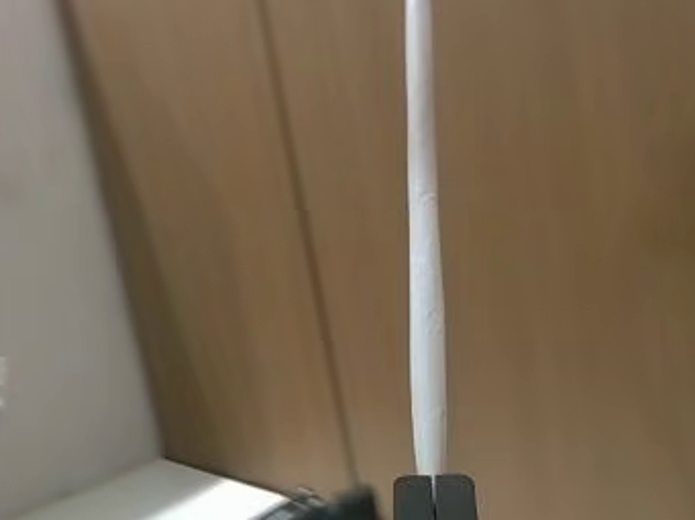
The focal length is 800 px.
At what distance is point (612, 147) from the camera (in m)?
0.458

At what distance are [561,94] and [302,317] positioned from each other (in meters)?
0.331

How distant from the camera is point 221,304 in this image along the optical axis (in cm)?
82.1

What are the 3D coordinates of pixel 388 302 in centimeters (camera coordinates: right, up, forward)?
(3.3, -3.4, 63.3)

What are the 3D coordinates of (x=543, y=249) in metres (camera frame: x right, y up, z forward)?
(0.126, 0.006, 0.511)

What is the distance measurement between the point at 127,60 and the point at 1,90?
15.0 centimetres

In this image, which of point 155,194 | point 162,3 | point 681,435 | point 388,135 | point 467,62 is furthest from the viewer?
point 155,194

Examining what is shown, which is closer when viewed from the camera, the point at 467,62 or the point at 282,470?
the point at 467,62

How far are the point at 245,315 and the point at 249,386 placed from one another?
7.9 cm

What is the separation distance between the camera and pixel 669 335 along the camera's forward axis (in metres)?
0.456

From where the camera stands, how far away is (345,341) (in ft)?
2.247

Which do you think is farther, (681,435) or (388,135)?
(388,135)

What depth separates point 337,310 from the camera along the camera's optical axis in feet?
2.247

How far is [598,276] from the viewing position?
485 mm

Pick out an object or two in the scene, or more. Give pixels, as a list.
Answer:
- straw (429,229)

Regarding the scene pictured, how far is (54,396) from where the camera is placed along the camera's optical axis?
911 millimetres

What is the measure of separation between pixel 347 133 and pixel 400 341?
16.8 cm

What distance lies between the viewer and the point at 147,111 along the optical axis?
0.838 meters
